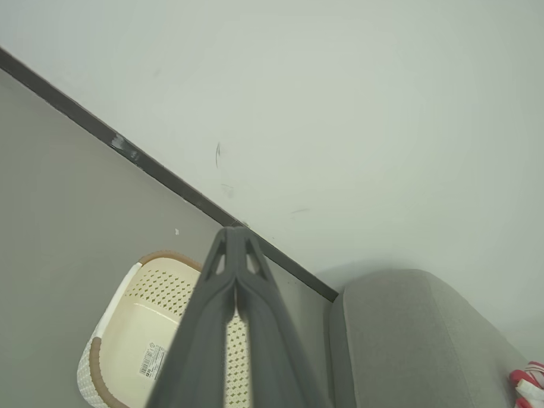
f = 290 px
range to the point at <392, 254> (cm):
80.5
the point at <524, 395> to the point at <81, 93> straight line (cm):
103.7
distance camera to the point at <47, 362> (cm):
36.9
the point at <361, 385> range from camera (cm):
65.2
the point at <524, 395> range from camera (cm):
54.4
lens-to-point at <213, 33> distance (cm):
48.5
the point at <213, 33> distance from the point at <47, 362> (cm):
57.2
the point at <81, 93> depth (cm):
56.9
